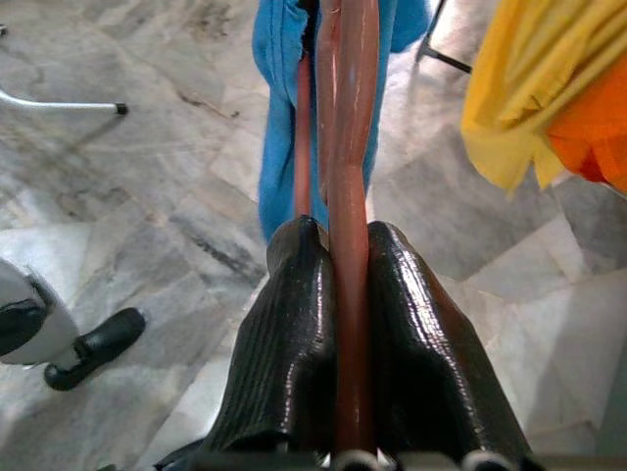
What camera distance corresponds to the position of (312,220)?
82 millimetres

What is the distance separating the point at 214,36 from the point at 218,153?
0.401m

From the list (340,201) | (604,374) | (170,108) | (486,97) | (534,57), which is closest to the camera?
(340,201)

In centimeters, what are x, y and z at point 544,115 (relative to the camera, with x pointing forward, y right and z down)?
(54.9, 32.4, -16.4)

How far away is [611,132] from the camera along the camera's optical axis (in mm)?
490

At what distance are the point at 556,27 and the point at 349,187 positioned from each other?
1.883 feet

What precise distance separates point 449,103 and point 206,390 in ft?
2.895

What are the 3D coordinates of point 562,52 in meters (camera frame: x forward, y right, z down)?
(0.490, 0.312, -0.225)

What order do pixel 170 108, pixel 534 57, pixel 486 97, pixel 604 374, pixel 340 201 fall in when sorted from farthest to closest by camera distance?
1. pixel 170 108
2. pixel 604 374
3. pixel 486 97
4. pixel 534 57
5. pixel 340 201

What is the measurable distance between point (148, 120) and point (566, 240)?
101.8 cm

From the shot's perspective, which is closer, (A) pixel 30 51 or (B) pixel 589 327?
(B) pixel 589 327

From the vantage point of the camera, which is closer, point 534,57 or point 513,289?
point 534,57

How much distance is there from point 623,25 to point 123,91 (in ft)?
3.301

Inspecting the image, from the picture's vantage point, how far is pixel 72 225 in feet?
2.776

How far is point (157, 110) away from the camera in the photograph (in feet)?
3.224

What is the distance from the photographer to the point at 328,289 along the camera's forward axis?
0.216 ft

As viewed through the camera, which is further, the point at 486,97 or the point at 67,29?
the point at 67,29

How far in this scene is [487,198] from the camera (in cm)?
91.7

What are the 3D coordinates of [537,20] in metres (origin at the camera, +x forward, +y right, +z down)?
(0.538, 0.308, -0.291)

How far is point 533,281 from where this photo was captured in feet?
2.776

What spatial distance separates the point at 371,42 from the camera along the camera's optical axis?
89mm

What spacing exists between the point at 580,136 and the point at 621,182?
0.084 meters

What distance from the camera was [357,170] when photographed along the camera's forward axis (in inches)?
3.40
